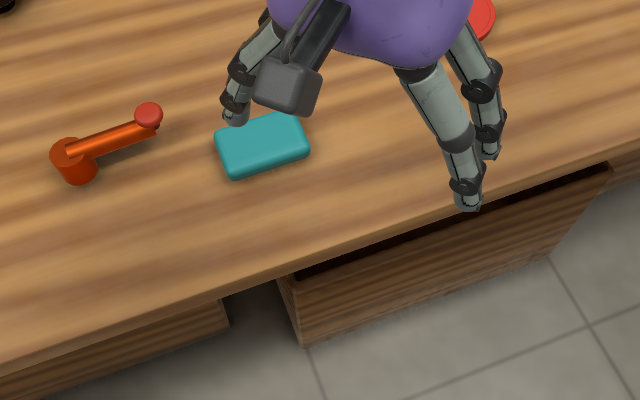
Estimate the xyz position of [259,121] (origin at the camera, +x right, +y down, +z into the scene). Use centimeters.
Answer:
(-6.2, -8.1, 62.8)

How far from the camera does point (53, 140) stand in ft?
2.122

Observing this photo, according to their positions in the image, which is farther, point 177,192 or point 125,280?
point 177,192

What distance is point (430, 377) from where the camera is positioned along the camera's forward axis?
1.297 metres

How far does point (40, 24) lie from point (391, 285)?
746 millimetres

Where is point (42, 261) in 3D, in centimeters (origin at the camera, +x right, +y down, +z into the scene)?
(-26.4, 5.9, 58.0)

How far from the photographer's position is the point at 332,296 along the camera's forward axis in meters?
1.097

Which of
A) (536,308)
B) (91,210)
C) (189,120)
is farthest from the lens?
(536,308)

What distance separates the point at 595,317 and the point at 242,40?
1.053m

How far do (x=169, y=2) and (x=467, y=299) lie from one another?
0.944m

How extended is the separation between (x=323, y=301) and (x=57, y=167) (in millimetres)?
616

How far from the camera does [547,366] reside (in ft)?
4.280

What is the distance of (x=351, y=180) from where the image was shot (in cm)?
61.8

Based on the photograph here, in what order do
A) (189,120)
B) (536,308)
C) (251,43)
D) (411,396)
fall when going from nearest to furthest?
(251,43) < (189,120) < (411,396) < (536,308)

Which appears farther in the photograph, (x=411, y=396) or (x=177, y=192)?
(x=411, y=396)

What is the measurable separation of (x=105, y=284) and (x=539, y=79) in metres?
0.504

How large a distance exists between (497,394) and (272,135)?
91.4cm

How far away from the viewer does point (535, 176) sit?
2.041 ft

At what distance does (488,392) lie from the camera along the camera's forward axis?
1280 mm

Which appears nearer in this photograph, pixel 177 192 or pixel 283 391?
pixel 177 192

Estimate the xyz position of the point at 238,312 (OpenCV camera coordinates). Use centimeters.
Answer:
(-18.4, 25.4, 137.3)

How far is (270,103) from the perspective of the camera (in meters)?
0.214

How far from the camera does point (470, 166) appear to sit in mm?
314
